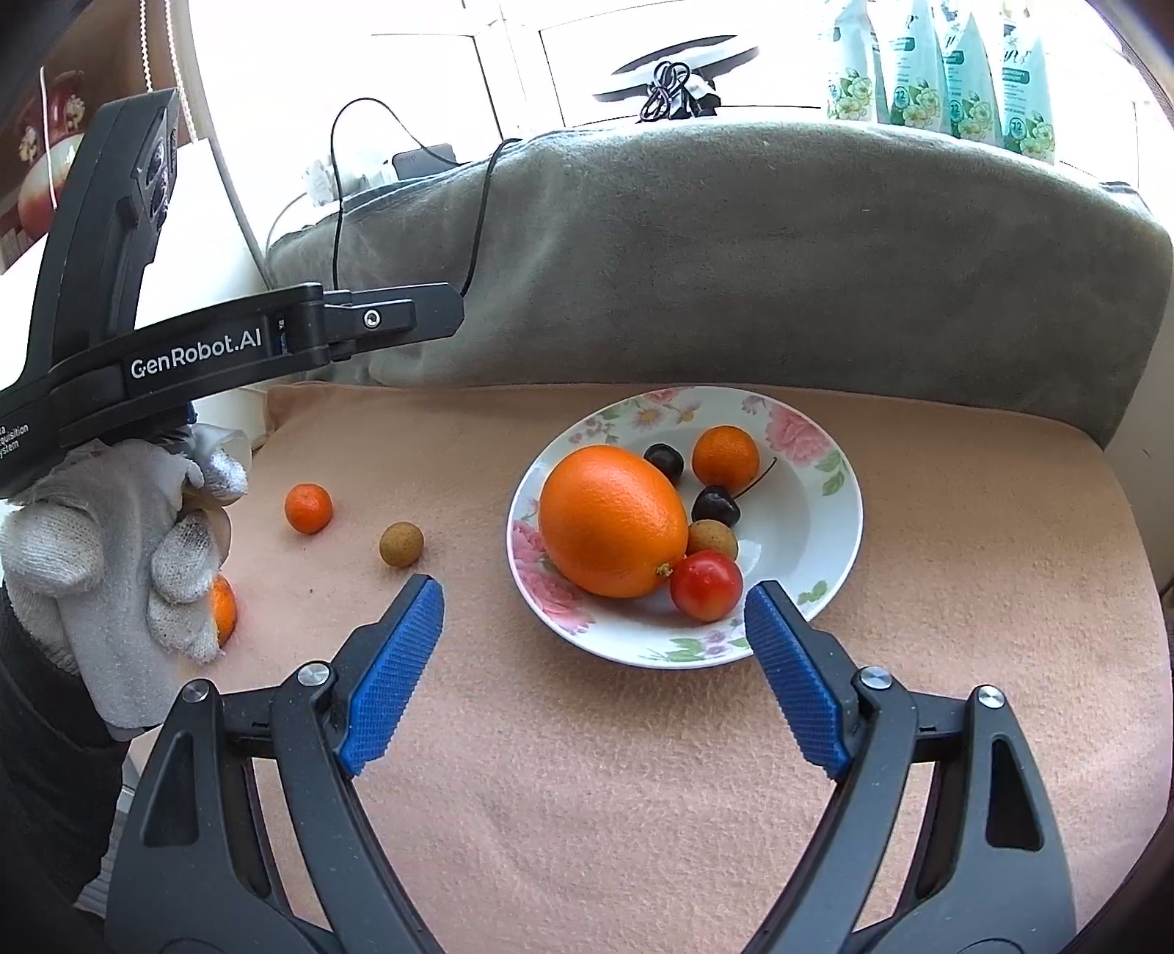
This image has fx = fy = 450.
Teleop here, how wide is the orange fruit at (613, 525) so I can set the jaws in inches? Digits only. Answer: 2.7
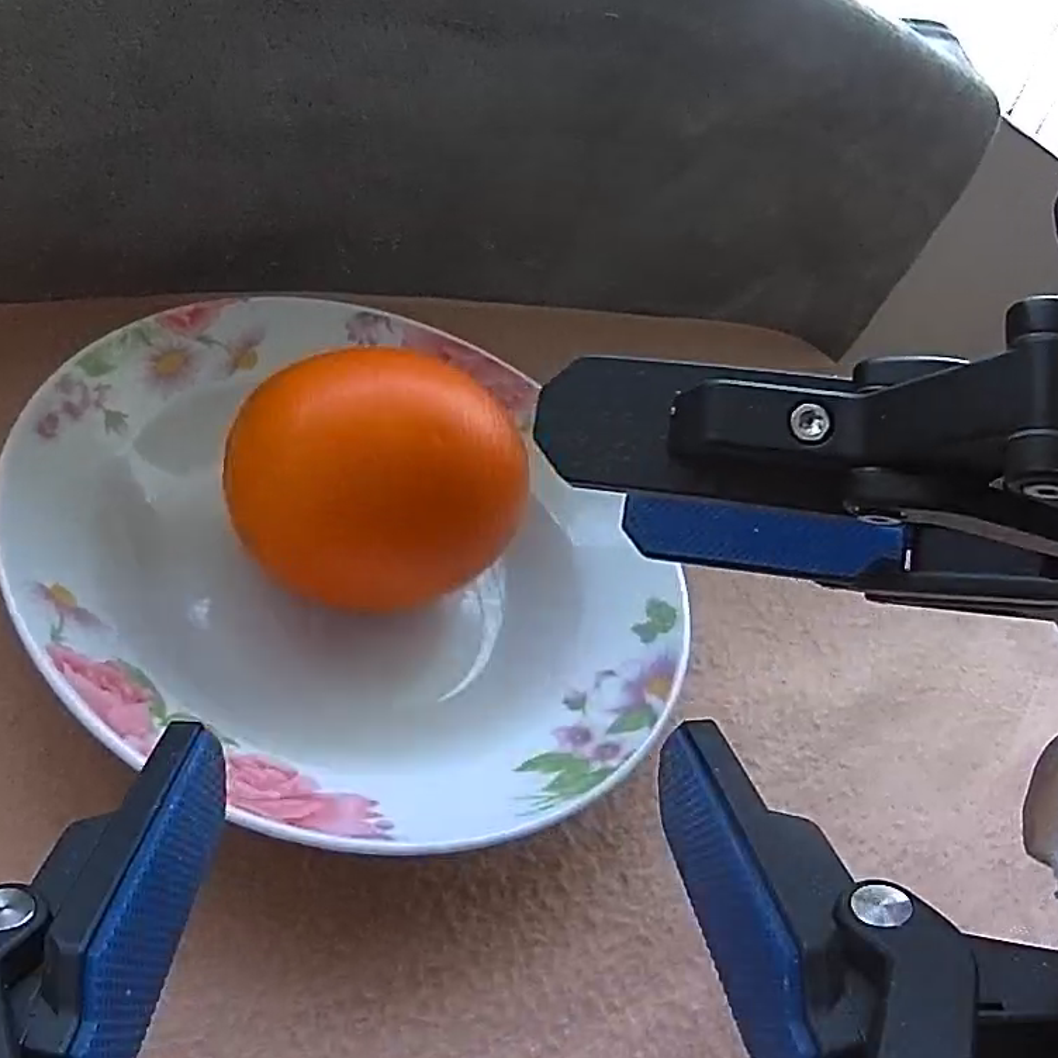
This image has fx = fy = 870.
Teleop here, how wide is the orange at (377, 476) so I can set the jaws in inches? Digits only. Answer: 2.7
